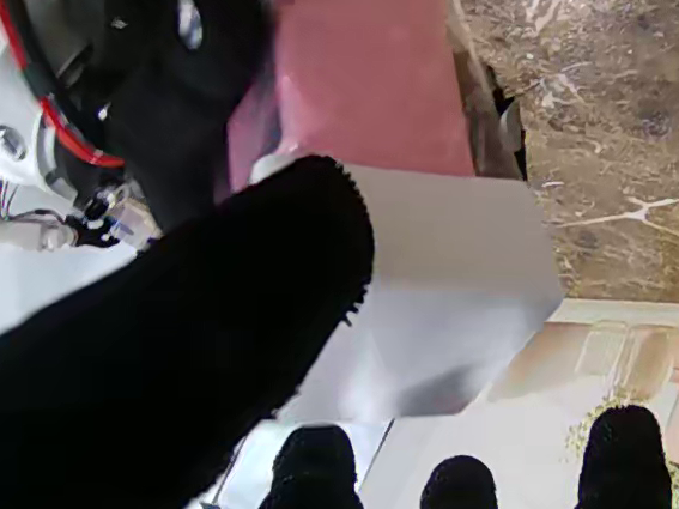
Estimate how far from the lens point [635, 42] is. approx. 31.9 centimeters
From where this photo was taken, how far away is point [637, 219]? approx. 49.7 centimeters
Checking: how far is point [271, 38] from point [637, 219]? approx. 43.5 centimeters
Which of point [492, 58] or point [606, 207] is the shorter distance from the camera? point [492, 58]
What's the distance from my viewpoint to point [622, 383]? approx. 75.6 centimeters
